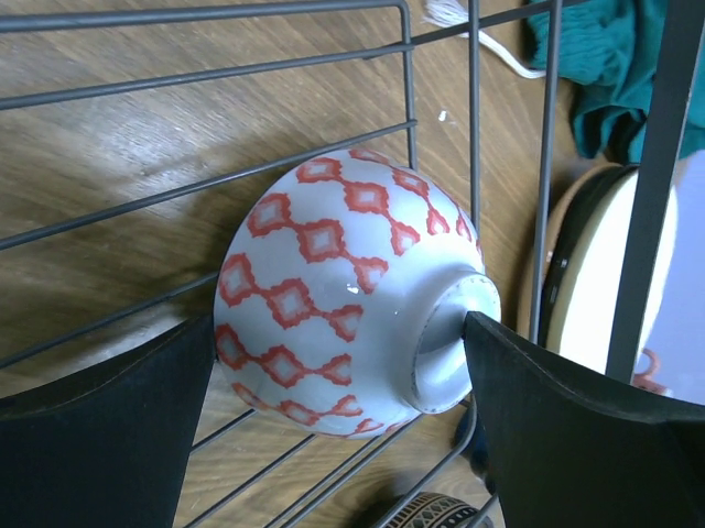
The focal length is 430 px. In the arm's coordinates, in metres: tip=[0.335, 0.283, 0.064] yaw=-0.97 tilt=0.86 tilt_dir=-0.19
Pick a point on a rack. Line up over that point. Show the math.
Rack: pixel (679, 48)
Where the gripper would land: (337, 323)
Offset right in the picture ≈ 0.073 m
Offset up in the picture ≈ 0.085 m
Picture right, in the arm's axes = (cos(yaw), sin(yaw)) = (cos(-0.97), sin(-0.97)) = (0.565, -0.825)
Picture up, in the arm's axes = (-sin(yaw), cos(yaw)) = (0.825, 0.565)
Move = offset right × picture right + offset up × picture up = 0.073 × (0.565, -0.825) + 0.085 × (0.825, 0.565) = (0.111, -0.012) m
Target = tip + move = (0.335, 0.283) + (0.111, -0.012) = (0.446, 0.271) m
Length of the move = √(0.111² + (-0.012)²) = 0.112 m
Already lined up (within 0.02 m)? 0.112 ≥ 0.02, so no
